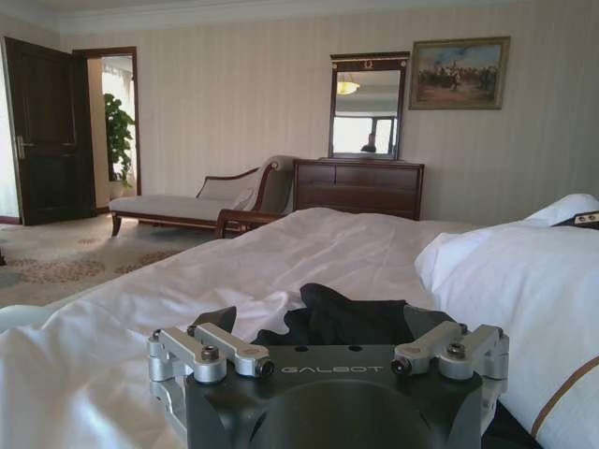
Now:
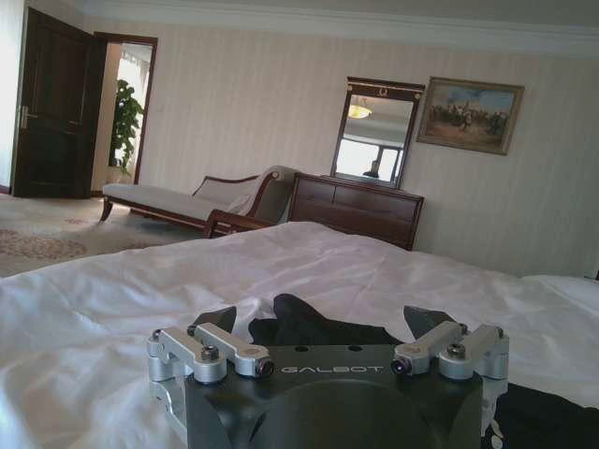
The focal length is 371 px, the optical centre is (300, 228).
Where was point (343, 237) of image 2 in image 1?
[350, 217]
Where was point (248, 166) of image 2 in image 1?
[246, 160]
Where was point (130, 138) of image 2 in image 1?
[126, 151]
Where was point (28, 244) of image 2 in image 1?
[50, 270]
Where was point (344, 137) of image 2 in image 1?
[337, 115]
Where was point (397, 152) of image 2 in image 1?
[391, 121]
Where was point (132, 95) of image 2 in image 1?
[120, 108]
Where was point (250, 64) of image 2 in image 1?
[231, 57]
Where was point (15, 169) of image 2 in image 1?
[21, 199]
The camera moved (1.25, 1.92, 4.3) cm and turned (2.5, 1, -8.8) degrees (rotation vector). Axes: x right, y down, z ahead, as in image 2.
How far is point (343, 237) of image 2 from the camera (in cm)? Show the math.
Match in image 1: (350, 217)
Lens distortion: small
Without the rotation = (350, 217) rotated by (-2.5, -1, 8.8) degrees = (343, 240)
Disparity in y = 240 - 237 = 3 px, too small to triangulate
Depth: about 156.4 cm
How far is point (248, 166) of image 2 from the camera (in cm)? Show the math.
Match in image 1: (246, 160)
Lens distortion: small
Without the rotation = (246, 160) rotated by (-2.5, -1, 8.8) degrees = (250, 169)
Disparity in y = 169 - 166 = 3 px, too small to triangulate
Depth: about 382.6 cm
